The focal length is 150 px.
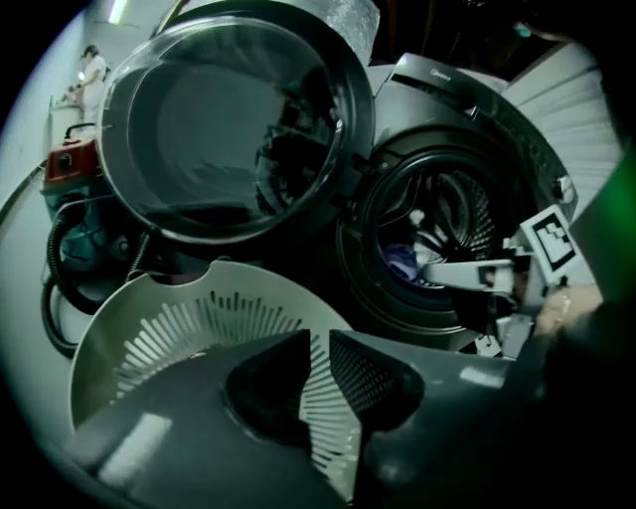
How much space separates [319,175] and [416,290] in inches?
14.77

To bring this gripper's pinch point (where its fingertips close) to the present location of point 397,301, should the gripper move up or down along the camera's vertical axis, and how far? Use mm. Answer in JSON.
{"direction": "down", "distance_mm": 66}

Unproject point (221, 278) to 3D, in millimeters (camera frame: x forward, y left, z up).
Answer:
(207, 152, -34)

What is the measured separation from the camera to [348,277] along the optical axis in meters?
0.39

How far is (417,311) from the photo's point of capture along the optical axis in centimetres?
34.4

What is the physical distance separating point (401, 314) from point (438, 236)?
491mm

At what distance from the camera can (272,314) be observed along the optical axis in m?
0.27

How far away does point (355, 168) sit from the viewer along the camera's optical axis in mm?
243

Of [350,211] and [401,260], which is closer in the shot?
[350,211]

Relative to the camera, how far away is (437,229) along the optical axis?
23.35 inches

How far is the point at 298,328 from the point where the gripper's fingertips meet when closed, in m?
0.17

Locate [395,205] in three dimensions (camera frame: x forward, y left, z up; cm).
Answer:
(64.9, -36.0, 24.6)

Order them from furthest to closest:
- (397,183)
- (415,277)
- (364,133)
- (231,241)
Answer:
(415,277), (397,183), (364,133), (231,241)

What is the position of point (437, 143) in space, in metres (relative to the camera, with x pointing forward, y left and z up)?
(0.207, -0.233, 0.223)

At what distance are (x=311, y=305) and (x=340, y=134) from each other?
0.23 meters

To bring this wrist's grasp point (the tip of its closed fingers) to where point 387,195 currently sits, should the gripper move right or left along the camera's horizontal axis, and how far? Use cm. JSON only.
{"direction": "right", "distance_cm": 13.8}

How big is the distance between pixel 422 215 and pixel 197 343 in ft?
3.02

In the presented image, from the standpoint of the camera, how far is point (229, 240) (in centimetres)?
16.7

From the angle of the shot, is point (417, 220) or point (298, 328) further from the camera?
point (417, 220)

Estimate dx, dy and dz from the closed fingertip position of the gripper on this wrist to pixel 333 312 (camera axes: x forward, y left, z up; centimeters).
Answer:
(10.0, -1.2, -2.8)

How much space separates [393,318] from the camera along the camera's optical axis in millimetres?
372

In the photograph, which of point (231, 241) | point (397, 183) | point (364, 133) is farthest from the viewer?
point (397, 183)

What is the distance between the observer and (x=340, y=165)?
8.94 inches

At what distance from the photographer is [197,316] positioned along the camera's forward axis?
21.7 centimetres

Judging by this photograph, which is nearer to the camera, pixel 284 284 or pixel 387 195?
pixel 284 284

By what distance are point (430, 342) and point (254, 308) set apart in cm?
47.0

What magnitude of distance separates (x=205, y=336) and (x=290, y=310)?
0.21m
